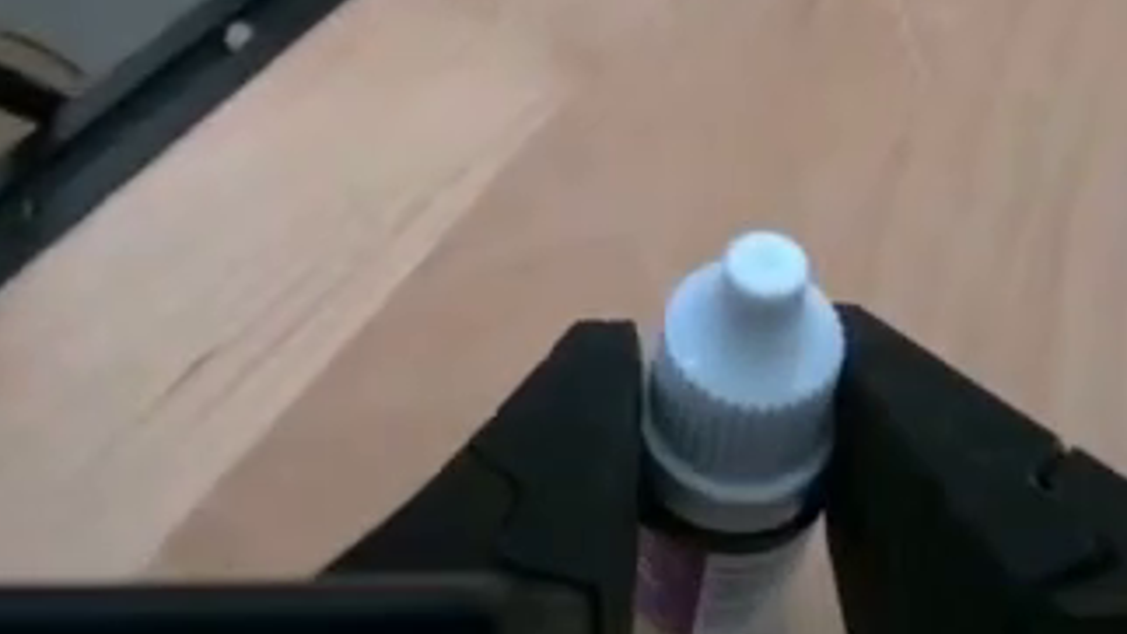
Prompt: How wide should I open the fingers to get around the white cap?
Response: 1.4cm.

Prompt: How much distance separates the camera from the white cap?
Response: 8.6cm.

